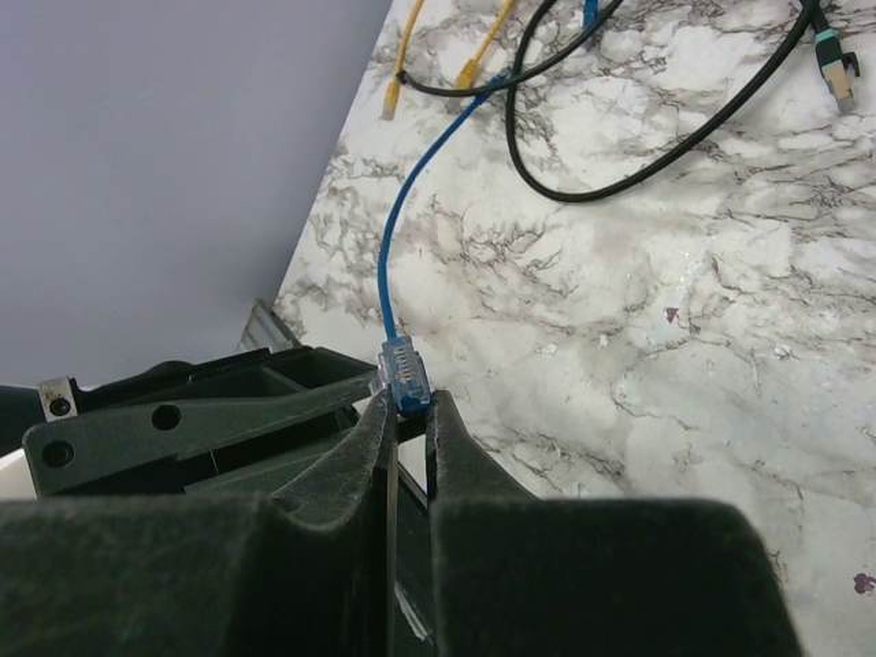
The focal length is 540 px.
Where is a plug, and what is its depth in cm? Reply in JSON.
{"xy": [835, 62], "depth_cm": 26.0}
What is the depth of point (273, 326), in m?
0.713
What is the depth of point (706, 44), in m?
0.327
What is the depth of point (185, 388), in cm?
18.8
